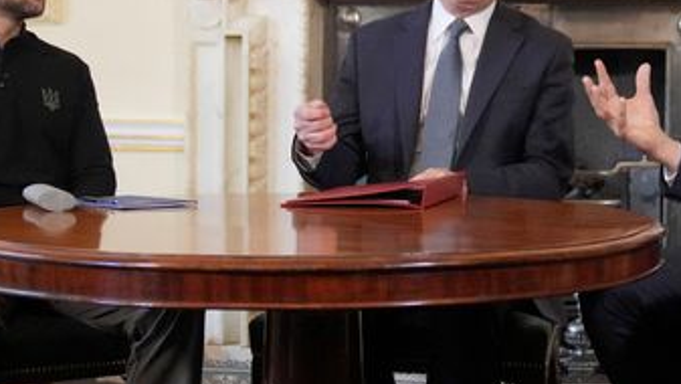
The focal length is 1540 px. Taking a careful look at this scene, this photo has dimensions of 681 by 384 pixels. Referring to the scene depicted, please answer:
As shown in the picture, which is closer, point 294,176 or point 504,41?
point 504,41

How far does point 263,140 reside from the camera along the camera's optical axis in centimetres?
424

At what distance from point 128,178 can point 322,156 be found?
1.55 m

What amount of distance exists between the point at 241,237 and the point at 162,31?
2.50 m

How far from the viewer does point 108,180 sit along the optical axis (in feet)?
9.87

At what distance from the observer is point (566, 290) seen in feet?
6.12

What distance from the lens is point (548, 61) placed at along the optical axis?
2.99 m

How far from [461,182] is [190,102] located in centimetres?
179

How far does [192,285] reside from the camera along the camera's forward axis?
5.78 feet

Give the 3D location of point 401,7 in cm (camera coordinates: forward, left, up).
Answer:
(427, -17, 51)

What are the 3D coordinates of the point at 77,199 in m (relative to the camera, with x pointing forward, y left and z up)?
(2.61, 0.44, -0.01)

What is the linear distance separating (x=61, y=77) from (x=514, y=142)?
876 mm

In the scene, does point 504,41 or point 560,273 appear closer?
point 560,273

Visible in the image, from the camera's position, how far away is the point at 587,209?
248 centimetres

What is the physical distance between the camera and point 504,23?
3012mm

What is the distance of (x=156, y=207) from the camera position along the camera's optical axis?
2503 mm

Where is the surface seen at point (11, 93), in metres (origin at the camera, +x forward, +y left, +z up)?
(2.91, 0.61, 0.18)

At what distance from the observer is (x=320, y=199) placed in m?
2.34

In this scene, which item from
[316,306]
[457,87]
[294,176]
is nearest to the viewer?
[316,306]

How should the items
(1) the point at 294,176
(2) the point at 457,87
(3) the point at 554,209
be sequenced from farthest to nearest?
(1) the point at 294,176 > (2) the point at 457,87 > (3) the point at 554,209

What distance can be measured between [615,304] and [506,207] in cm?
24

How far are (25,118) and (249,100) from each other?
4.35 ft
